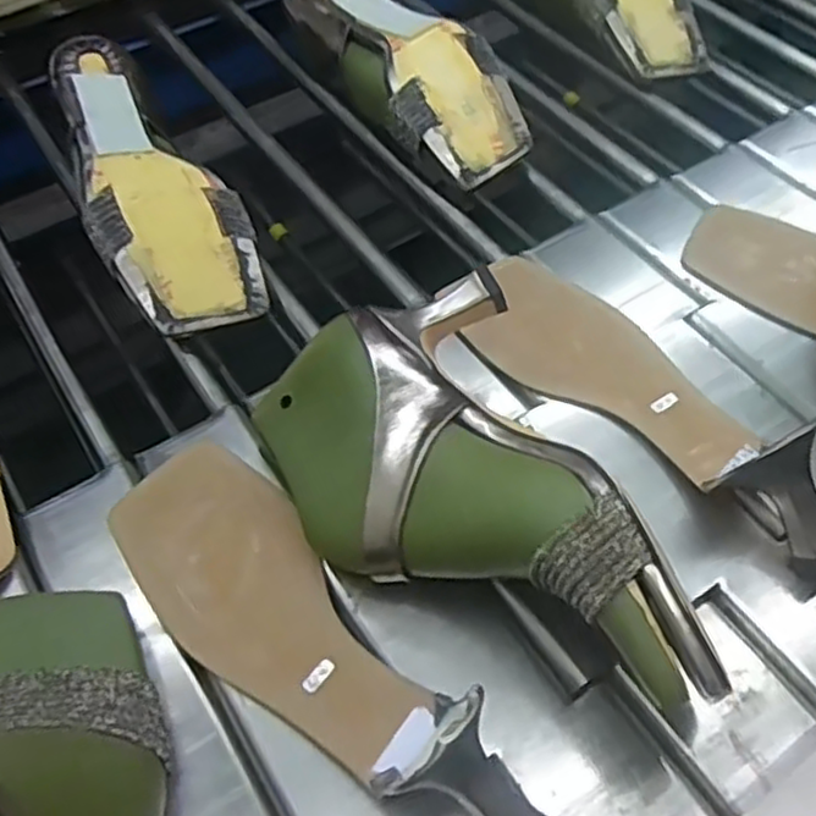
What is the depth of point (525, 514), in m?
0.32
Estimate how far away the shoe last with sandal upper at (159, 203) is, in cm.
51.8
